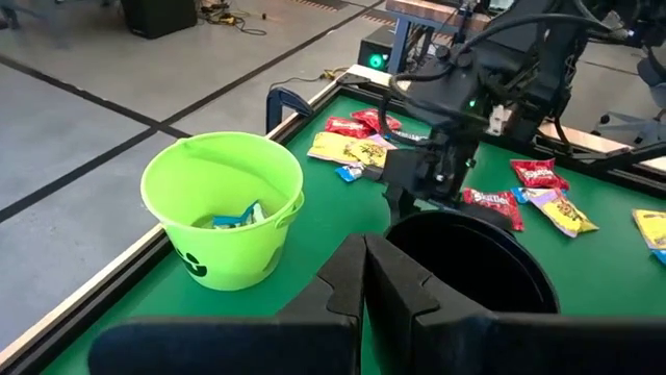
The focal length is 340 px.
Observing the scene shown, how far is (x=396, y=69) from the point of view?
1.735 m

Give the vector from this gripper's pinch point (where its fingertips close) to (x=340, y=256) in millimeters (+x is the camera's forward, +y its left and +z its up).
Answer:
(-24, 9, 2)

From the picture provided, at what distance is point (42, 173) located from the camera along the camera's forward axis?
163.2 centimetres

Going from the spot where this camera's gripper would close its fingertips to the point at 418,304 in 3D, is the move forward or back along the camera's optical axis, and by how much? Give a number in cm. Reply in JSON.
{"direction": "back", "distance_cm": 4.8}

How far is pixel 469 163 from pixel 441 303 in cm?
34.8

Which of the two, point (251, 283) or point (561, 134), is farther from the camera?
point (561, 134)

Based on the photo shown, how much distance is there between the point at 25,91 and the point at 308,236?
270.3 centimetres

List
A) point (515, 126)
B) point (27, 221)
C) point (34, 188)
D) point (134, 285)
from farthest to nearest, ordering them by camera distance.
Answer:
point (34, 188) → point (27, 221) → point (515, 126) → point (134, 285)

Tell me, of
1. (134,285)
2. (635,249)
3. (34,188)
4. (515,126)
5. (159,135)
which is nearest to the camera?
(134,285)

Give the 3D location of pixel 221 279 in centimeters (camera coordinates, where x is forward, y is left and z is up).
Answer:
(33.4, 11.3, -8.9)

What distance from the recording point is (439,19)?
1.508m

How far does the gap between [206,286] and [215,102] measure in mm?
2207

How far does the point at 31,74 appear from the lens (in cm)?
231.2

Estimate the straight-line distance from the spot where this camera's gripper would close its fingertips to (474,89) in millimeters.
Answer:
254

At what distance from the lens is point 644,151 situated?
0.544 meters

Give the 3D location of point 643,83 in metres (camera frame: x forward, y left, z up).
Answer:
(3.399, -3.141, 1.083)

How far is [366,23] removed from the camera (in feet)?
13.410

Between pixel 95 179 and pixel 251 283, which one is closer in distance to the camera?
pixel 251 283

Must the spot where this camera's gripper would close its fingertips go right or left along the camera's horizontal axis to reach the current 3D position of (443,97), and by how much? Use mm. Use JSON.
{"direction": "right", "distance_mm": 91}

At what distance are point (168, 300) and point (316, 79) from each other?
2652 millimetres

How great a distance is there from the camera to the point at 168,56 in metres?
2.787

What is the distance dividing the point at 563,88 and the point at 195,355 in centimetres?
65.3

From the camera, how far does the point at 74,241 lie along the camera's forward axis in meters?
1.363

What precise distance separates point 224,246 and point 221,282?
0.075 meters

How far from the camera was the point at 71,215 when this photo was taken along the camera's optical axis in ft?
4.794

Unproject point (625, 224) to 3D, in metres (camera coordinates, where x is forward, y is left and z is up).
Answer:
(0.511, -0.446, -0.052)

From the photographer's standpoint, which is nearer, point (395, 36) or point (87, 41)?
point (395, 36)
